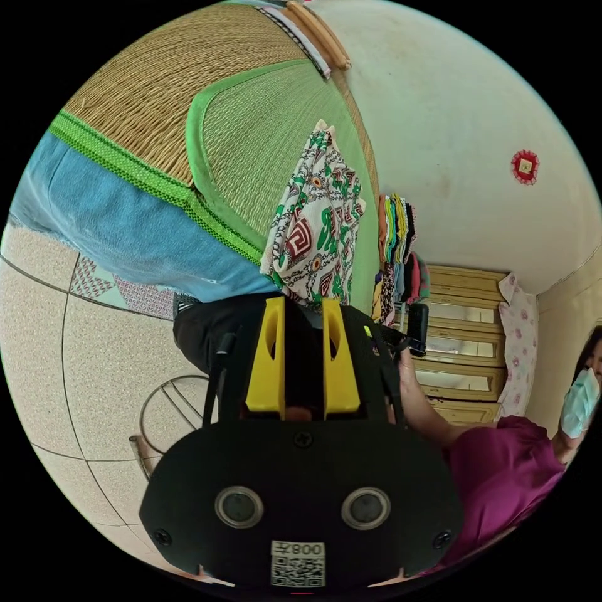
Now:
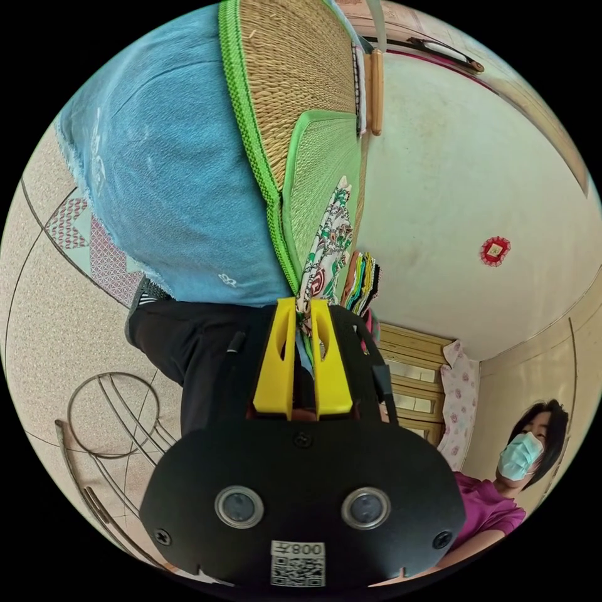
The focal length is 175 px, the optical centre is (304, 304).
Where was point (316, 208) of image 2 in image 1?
[279, 169]
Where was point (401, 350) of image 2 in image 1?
[455, 291]
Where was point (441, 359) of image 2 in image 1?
[497, 296]
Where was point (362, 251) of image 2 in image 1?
[388, 193]
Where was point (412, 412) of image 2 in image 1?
[476, 358]
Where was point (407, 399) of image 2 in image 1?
[469, 344]
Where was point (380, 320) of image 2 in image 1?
[427, 262]
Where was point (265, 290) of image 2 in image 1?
[248, 278]
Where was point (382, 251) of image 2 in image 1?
[409, 188]
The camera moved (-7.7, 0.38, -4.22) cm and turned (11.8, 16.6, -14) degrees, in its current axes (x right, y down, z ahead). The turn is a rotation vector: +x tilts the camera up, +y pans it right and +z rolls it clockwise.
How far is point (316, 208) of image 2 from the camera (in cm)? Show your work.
In image 1: (279, 169)
Lens distortion: too large to triangulate
Depth by eye ≈ 27.3 cm
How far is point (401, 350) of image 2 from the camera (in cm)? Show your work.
In image 1: (455, 291)
Lens distortion: too large to triangulate
Depth by eye ≈ 235.7 cm
